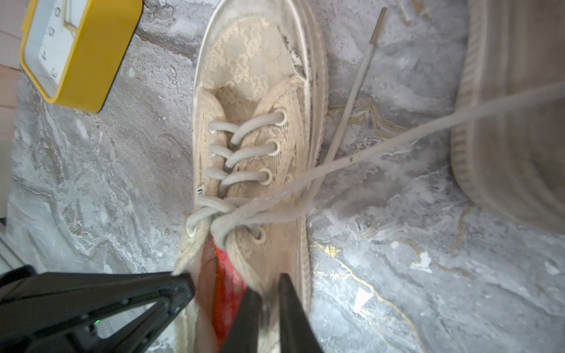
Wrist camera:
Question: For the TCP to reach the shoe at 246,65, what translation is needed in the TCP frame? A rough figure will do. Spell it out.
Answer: Left: two centimetres / up: nine centimetres / forward: eight centimetres

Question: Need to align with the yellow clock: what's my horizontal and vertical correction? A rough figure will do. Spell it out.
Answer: Left: nineteen centimetres / up: twelve centimetres

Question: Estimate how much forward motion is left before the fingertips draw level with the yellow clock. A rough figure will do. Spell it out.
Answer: Sixteen centimetres

